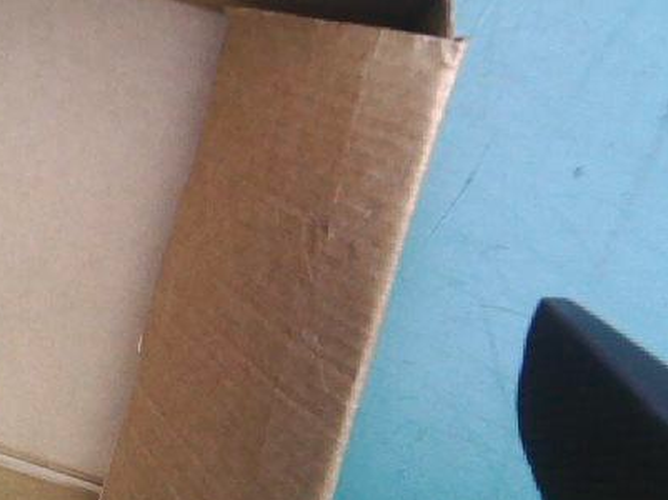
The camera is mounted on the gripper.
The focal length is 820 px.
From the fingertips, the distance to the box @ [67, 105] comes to 19.1 centimeters.
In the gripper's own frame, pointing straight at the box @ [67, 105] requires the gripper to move down.
